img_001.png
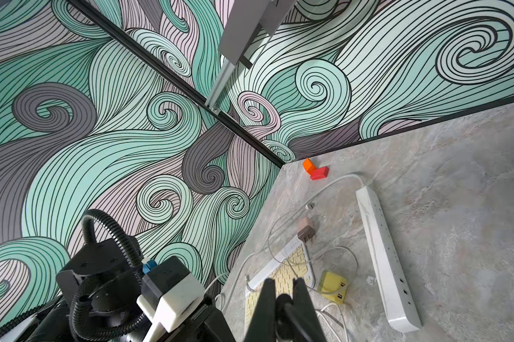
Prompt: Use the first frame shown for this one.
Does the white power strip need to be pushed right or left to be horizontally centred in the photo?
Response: Left

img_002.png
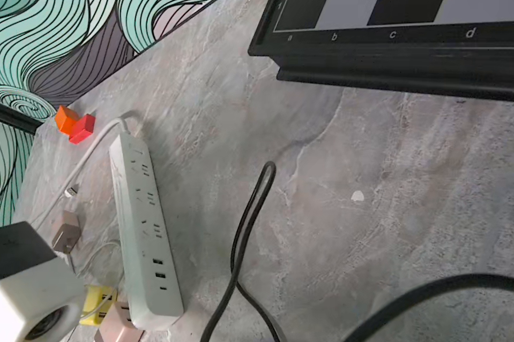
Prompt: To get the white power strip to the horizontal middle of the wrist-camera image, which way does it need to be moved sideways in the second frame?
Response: Right

